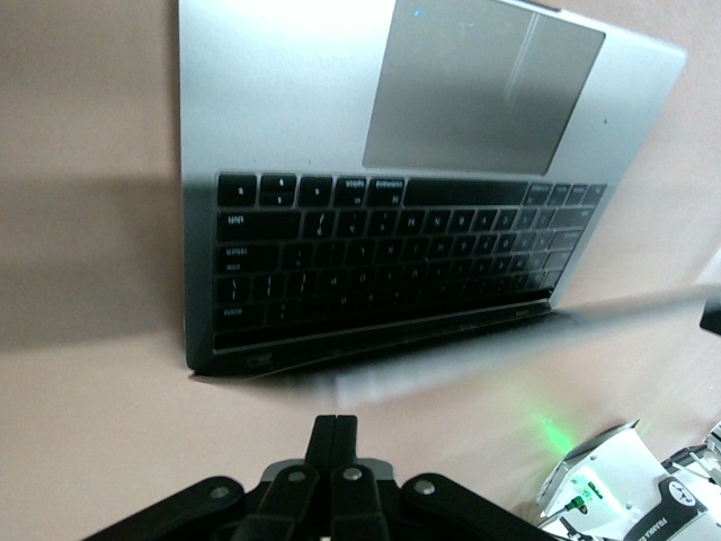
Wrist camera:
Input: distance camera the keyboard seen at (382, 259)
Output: Around 26.5 cm
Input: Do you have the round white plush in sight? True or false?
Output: False
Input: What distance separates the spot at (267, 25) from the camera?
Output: Around 16.9 cm
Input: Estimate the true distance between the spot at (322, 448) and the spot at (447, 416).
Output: Around 32.1 cm
